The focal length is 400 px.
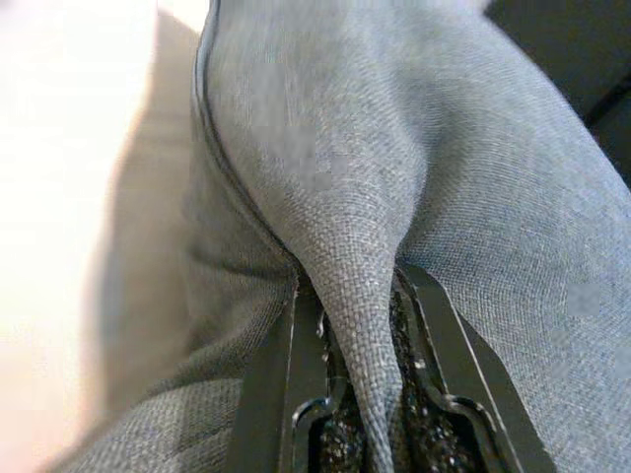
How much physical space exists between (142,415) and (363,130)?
0.077 m

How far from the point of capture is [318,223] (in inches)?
2.95

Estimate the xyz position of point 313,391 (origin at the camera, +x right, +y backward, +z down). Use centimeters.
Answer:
(-0.1, -6.1, 2.4)

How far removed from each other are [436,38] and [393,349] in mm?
100

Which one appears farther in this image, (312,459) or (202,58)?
(202,58)

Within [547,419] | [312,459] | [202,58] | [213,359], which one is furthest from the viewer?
[202,58]

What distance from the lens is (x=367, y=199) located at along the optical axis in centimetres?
7.8

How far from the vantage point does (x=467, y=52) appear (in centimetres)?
12.1

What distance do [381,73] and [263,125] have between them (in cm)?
3.4

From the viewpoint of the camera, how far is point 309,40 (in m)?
0.113

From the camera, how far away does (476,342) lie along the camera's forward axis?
0.068m

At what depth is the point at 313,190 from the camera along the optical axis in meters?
0.081

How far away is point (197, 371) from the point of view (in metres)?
0.105

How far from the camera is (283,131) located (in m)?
0.097

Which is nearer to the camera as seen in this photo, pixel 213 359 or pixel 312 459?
pixel 312 459

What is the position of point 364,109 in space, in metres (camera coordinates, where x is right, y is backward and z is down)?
(0.011, -0.095, -0.030)

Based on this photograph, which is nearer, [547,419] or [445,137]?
[547,419]

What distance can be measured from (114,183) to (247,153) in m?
0.126

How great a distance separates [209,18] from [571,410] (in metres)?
0.183

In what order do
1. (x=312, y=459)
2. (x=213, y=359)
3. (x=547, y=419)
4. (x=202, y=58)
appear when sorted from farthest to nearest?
(x=202, y=58), (x=213, y=359), (x=547, y=419), (x=312, y=459)

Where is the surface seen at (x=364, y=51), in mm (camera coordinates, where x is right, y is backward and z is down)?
(12, -109, -50)

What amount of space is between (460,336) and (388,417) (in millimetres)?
18

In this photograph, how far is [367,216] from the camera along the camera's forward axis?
75 millimetres
